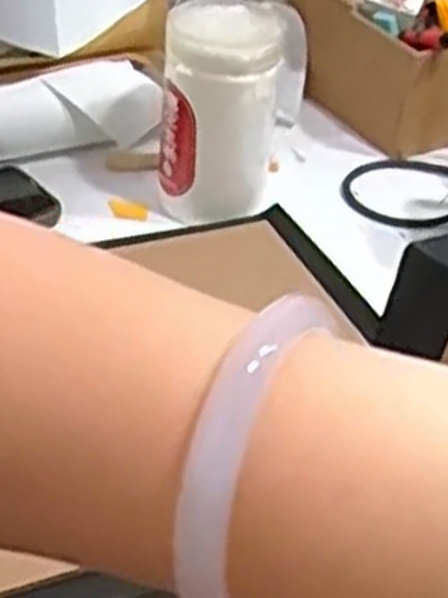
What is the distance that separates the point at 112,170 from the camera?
82.8cm

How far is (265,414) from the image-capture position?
0.232 m

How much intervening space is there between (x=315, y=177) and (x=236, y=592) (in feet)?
2.091

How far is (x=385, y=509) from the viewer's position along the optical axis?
0.222 m

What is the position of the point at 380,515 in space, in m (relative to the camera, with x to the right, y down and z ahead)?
(0.033, 0.046, 0.222)

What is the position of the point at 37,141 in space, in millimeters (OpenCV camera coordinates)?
(-144, -121, 807)

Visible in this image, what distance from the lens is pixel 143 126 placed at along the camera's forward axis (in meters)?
0.841

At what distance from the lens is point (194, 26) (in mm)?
706

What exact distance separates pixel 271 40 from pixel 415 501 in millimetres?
533

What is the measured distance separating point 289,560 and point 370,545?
19 millimetres

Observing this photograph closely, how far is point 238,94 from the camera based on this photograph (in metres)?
0.710

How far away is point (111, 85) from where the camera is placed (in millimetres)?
810

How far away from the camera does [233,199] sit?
2.509ft

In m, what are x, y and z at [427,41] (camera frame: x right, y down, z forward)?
(0.162, -0.205, 0.833)

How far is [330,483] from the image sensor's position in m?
0.225
